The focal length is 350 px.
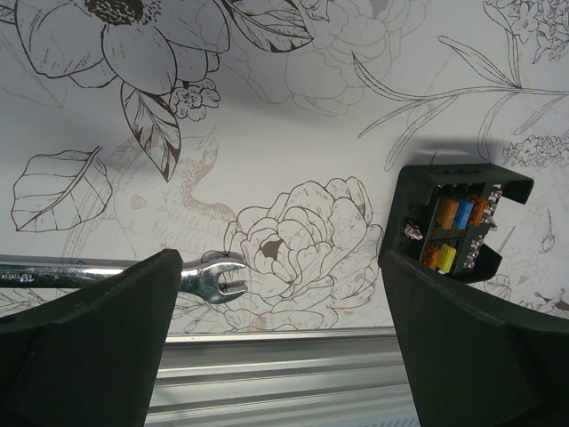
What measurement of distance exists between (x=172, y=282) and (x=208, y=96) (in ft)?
0.310

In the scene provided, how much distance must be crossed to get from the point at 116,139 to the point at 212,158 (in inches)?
1.92

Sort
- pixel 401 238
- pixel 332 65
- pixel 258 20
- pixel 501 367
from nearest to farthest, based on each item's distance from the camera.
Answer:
1. pixel 501 367
2. pixel 258 20
3. pixel 332 65
4. pixel 401 238

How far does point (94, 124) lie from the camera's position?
0.165 meters

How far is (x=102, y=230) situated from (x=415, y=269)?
0.161 metres

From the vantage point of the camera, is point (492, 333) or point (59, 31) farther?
point (59, 31)

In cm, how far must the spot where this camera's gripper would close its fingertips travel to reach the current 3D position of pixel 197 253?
8.1

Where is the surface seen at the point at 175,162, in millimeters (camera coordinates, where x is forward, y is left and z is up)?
(185, 58, 28)

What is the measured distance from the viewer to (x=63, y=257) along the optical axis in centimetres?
18.9

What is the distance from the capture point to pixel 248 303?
0.807 ft

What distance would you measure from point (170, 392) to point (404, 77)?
273 mm

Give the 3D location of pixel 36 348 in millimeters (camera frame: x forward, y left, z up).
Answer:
(65, 47, -25)

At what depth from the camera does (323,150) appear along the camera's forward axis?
0.690 feet

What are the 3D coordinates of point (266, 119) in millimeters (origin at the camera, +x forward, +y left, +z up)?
(191, 10, 52)

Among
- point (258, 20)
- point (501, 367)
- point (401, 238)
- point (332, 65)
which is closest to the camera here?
point (501, 367)

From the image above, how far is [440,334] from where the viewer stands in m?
0.095

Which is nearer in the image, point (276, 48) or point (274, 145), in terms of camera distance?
point (276, 48)

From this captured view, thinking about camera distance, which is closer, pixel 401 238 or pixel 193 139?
pixel 193 139

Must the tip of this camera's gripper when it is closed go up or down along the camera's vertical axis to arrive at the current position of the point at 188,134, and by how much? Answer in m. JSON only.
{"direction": "up", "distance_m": 0.060}

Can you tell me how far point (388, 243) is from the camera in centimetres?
25.2

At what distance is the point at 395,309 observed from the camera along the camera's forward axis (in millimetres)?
135

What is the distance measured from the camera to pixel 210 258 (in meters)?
0.219

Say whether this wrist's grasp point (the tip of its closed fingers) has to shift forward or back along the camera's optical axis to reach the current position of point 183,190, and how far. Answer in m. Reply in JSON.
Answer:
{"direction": "forward", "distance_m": 0.044}

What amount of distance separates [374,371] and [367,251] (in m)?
0.147

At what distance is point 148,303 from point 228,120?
106mm

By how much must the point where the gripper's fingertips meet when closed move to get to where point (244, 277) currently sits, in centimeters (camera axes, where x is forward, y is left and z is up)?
(8.4, 2.1, -2.4)

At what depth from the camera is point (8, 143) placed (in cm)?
15.7
